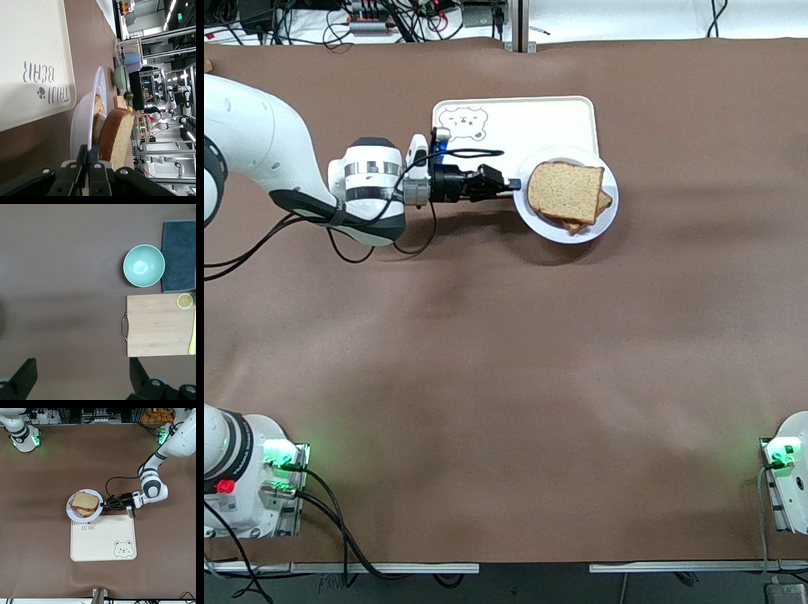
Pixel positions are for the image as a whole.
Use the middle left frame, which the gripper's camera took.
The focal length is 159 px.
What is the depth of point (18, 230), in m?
0.540
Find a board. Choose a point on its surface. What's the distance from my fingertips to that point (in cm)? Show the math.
Where the fingertips would meet: pixel (83, 360), depth ≈ 16.4 cm
Board: pixel (171, 325), depth ≈ 57.8 cm
Forward = object depth - fingertip depth = 57.8 - 16.4 = 41.4 cm
Right of the fingertips ≈ 29.6 cm
Down from the fingertips ≈ 2.3 cm
Distance = √(forward² + right² + down²) = √(41.4² + 29.6² + 2.3²) = 50.9 cm
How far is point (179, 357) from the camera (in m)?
0.604
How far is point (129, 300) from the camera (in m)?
0.565
